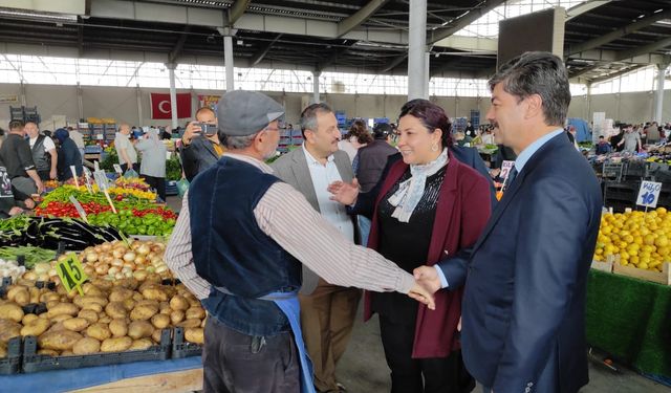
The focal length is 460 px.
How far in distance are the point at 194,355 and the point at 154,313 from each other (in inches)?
11.6

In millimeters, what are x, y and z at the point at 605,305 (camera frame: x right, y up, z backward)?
(1915, -774, -3262)

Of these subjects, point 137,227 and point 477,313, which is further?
point 137,227

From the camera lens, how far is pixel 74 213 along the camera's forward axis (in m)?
4.35

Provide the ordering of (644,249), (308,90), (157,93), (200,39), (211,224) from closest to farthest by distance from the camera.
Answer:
(211,224)
(644,249)
(200,39)
(157,93)
(308,90)

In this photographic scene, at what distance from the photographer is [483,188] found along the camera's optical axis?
6.23 feet

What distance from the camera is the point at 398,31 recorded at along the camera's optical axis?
17703 millimetres

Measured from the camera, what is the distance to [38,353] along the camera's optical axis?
6.00 ft

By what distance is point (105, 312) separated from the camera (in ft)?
6.89

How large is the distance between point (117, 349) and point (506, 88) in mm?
1762

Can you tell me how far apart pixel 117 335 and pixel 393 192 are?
135 centimetres

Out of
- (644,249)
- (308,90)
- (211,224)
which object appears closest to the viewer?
(211,224)

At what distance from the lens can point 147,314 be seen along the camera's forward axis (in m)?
2.08

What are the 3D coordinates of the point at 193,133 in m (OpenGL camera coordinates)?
(-1.36, 0.60, -4.39)

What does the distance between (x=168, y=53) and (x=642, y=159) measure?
19.6 meters

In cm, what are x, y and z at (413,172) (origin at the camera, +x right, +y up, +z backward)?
(35, 11, -206)

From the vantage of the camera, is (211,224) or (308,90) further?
(308,90)

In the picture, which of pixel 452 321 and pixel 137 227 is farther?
pixel 137 227

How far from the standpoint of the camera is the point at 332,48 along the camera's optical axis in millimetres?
21469

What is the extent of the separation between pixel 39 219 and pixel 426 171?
3580mm

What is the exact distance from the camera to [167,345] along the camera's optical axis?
1.94m

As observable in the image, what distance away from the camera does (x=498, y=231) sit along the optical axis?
129 centimetres

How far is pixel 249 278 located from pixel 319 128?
4.63ft
